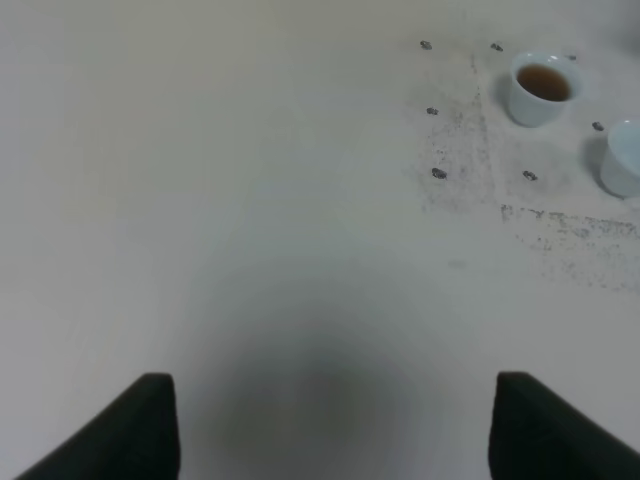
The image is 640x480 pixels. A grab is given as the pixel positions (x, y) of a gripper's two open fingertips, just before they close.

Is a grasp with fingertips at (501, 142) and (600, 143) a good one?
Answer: No

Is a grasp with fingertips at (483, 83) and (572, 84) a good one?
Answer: Yes

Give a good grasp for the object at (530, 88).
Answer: [[489, 80], [577, 121]]

